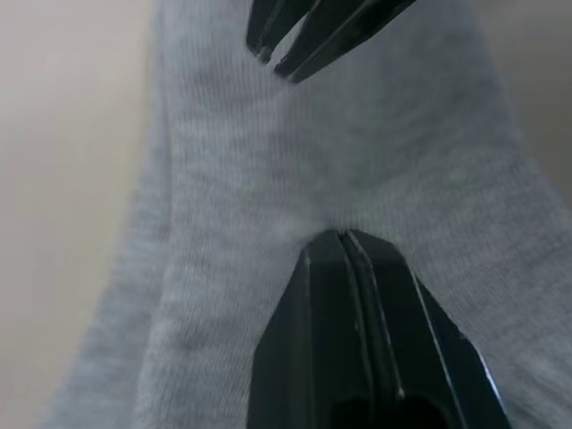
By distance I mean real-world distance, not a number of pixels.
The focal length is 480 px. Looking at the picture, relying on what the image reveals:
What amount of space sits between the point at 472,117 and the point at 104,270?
8.1 cm

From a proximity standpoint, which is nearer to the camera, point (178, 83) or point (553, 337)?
point (553, 337)

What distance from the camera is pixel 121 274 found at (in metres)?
0.09

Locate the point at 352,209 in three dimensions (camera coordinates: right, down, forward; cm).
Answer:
(1.4, -0.1, 9.7)

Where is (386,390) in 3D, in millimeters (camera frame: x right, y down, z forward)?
(12, 21, 58)

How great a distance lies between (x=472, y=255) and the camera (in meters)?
0.09

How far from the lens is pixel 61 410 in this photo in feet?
0.27

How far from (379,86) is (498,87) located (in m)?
0.03

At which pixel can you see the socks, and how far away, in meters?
(207, 173), 0.100 meters

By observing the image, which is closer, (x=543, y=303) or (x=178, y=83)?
(x=543, y=303)

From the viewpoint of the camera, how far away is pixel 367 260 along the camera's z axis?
7.4 centimetres

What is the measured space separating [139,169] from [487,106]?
0.248 ft

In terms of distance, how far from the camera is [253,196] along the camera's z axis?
0.10 metres

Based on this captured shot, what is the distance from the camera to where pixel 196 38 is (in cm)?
11.1

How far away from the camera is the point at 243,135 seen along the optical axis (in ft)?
0.34

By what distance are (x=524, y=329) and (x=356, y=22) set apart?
0.06 m

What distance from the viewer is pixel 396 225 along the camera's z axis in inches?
3.73
